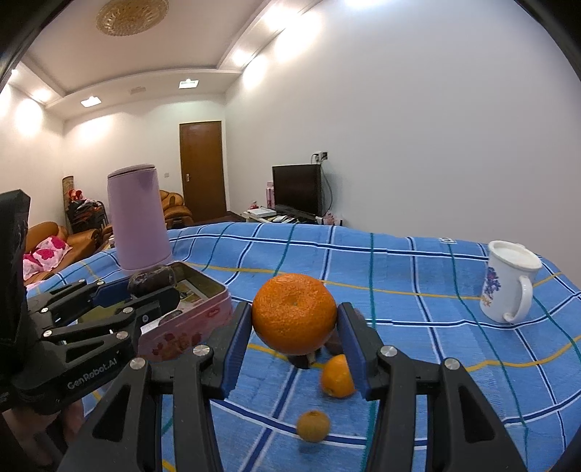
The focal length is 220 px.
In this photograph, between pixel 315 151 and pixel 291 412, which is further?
pixel 315 151

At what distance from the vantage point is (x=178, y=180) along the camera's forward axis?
3.803 m

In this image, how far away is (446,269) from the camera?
0.315m

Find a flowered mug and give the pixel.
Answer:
(508, 283)

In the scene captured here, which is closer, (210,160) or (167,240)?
(167,240)

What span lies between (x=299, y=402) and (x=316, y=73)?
2295 mm

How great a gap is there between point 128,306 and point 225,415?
11.6 cm

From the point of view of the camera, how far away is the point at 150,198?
0.393 meters

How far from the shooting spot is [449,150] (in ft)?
3.052

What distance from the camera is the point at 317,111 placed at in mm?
1734

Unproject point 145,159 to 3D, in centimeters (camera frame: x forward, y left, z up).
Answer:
(331.9, 280.5, 172.3)

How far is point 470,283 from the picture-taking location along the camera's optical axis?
28.9 cm

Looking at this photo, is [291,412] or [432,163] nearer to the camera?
[291,412]

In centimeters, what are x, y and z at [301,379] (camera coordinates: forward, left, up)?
(18.5, -0.8, -12.1)

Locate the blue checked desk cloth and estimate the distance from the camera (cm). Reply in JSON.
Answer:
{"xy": [418, 291], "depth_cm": 31.2}

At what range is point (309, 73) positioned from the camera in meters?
1.655

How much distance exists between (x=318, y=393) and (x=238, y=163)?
3.903 metres

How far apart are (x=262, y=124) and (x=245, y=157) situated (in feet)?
2.479

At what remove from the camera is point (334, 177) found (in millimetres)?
1779
